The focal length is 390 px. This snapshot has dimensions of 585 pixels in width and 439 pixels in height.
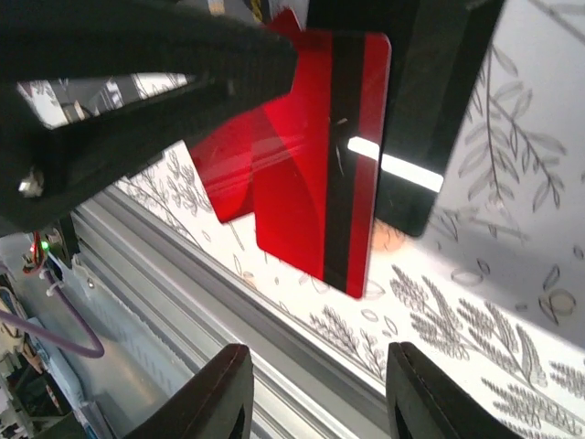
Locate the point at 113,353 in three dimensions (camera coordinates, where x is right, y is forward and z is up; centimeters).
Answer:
(-18.1, 40.7, -13.6)

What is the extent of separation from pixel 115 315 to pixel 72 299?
0.386ft

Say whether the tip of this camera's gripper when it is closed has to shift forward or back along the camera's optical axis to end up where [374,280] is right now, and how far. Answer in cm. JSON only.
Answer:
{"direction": "forward", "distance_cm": 3.6}

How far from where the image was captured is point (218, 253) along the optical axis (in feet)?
0.645

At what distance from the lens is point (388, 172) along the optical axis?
11.3 centimetres

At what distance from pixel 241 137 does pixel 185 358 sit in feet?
0.599

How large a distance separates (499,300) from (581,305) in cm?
1.9

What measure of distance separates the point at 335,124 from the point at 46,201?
0.261ft

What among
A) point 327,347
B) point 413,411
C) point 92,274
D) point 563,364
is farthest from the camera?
point 92,274

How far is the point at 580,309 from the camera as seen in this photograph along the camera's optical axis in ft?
0.289

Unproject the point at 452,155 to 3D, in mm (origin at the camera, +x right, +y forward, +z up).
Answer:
(41, 98, 17)

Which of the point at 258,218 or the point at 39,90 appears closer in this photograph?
the point at 258,218

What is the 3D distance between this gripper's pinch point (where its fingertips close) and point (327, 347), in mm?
71

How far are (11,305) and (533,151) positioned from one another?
0.799m

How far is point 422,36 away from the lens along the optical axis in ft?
0.306

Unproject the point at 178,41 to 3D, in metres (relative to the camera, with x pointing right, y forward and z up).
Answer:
(-0.021, 0.076, 0.034)

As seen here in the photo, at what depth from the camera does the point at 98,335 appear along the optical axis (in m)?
0.420

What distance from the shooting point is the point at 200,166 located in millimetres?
181

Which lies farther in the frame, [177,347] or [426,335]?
[177,347]

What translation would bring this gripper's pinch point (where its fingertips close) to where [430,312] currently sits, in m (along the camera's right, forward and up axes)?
(0.035, 0.025, 0.006)

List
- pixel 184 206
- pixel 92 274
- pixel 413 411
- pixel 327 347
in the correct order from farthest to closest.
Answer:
1. pixel 92 274
2. pixel 184 206
3. pixel 327 347
4. pixel 413 411

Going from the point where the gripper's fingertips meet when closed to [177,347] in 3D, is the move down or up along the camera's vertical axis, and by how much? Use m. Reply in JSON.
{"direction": "down", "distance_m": 0.054}

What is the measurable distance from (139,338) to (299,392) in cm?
19.3

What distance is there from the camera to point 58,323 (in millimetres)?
524

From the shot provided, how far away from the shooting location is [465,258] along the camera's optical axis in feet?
0.344

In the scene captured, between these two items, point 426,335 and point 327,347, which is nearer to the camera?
point 426,335

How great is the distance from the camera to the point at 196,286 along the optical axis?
8.94 inches
